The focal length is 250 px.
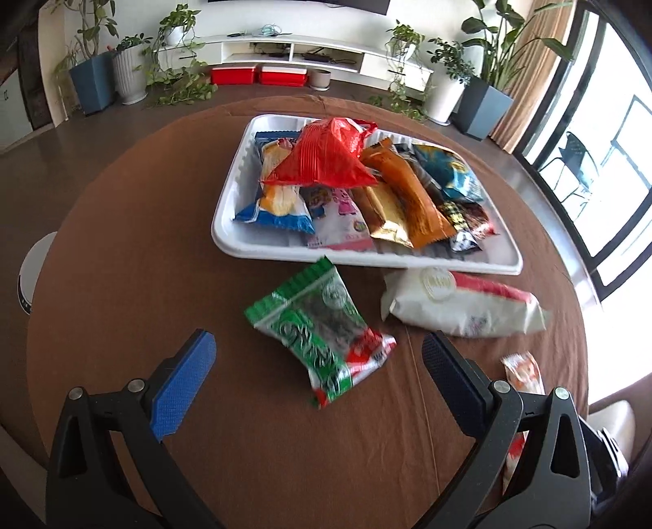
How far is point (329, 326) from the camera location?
0.486 feet

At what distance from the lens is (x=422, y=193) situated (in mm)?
199

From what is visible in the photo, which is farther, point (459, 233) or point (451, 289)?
point (459, 233)

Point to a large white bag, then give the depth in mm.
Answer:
[460,305], 151 mm

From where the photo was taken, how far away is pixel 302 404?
13.6 centimetres

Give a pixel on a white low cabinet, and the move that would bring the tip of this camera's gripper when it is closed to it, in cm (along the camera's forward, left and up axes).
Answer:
(294, 49), offset (125.4, 18.7, 162.4)

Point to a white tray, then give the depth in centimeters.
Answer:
(228, 219), 16.6 centimeters

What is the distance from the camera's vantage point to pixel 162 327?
0.477 feet

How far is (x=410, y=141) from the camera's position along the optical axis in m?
0.284

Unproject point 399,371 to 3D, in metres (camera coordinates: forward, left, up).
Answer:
(0.157, -0.055, -0.077)

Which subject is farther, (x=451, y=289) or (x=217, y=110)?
(x=217, y=110)

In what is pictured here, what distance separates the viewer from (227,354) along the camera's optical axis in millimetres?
146

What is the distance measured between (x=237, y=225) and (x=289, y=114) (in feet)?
0.816

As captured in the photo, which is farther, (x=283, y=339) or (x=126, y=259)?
(x=126, y=259)

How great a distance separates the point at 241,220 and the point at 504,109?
242.5 centimetres

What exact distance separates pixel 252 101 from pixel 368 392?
423 millimetres

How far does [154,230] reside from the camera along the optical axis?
185 millimetres

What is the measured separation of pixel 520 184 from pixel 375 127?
2.138 metres

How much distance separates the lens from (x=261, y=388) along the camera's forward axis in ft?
0.452

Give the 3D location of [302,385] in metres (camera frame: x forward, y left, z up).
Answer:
(0.143, 0.010, -0.078)
